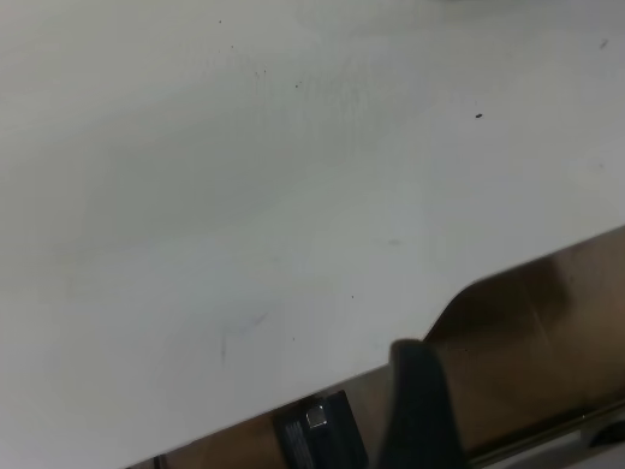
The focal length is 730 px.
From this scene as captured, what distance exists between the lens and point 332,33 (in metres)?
0.438

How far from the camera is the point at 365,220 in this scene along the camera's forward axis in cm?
41.4

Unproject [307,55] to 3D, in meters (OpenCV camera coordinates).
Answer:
(-0.003, -0.106, 0.435)

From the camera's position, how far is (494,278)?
421mm

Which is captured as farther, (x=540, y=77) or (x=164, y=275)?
(x=540, y=77)

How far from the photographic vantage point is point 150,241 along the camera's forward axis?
1.342 feet

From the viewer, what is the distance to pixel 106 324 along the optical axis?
0.399 m

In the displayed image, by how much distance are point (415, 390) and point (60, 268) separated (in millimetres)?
335

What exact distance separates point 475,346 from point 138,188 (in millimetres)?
998

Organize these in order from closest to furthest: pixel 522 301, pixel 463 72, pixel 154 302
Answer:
pixel 154 302
pixel 463 72
pixel 522 301

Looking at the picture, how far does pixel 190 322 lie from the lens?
400mm

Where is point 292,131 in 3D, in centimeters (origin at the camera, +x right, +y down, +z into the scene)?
(-1.1, -6.0, 42.4)

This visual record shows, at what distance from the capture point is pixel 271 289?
40.4cm

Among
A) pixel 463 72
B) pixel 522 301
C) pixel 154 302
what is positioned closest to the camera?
pixel 154 302

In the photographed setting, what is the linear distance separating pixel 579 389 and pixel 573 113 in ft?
3.229

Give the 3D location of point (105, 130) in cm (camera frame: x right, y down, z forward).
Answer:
(-12.0, -6.0, 42.3)

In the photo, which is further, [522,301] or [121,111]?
[522,301]

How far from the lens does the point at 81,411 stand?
0.389m

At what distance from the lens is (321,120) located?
1.398ft

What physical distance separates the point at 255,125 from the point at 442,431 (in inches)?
13.49

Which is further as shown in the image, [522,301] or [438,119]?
[522,301]

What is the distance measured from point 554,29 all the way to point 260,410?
0.916ft
